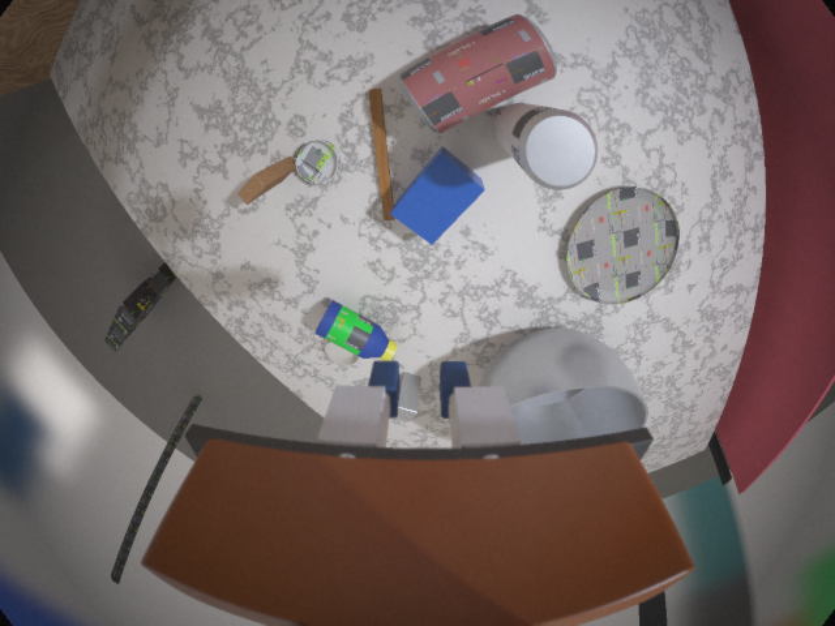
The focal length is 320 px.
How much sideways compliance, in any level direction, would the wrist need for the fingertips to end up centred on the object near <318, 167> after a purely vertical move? 0.135 meters
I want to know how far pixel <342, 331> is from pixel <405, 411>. 0.155 meters
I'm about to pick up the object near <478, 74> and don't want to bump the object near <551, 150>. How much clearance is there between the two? 0.008 meters
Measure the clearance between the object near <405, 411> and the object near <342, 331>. 0.059 meters
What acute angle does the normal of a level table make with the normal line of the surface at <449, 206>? 0 degrees
